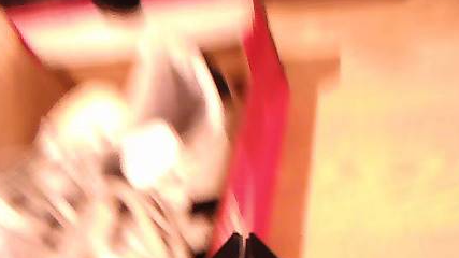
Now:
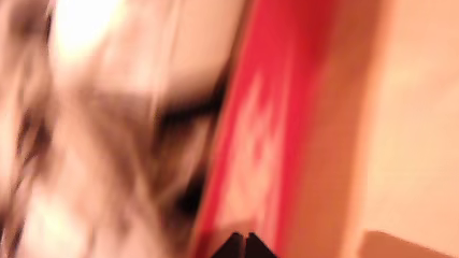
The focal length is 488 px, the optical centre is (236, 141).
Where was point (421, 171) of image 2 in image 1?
[309, 220]
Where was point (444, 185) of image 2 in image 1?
[322, 226]
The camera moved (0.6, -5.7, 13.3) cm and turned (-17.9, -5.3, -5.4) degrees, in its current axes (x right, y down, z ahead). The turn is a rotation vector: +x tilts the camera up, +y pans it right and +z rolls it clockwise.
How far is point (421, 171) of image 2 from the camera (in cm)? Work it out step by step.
Match in image 1: (309, 220)
Lens distortion: small
Corrected for the turn = (309, 220) rotated by (17.9, 5.3, 5.4) degrees = (355, 75)
Disparity in y = 75 - 171 = -96 px
Pixels from centre = 75 - 141 = -66 px
Depth = (focal length * move down - pixels from centre * move ahead) / disparity = (488 * (-5.7) - (-66) * 13.3) / (-96) = (-2781.6 - (-877.8)) / (-96) = -1903.8 / (-96) = 19.8 cm
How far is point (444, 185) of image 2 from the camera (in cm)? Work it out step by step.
Match in image 1: (322, 226)
Lens distortion: small
Corrected for the turn = (322, 226) rotated by (17.9, 5.3, 5.4) degrees = (368, 83)
Disparity in y = 83 - 185 = -102 px
Pixels from centre = 83 - 141 = -58 px
Depth = (focal length * move down - pixels from centre * move ahead) / disparity = (488 * (-5.7) - (-58) * 13.3) / (-102) = (-2781.6 - (-771.4)) / (-102) = -2010.2 / (-102) = 19.7 cm
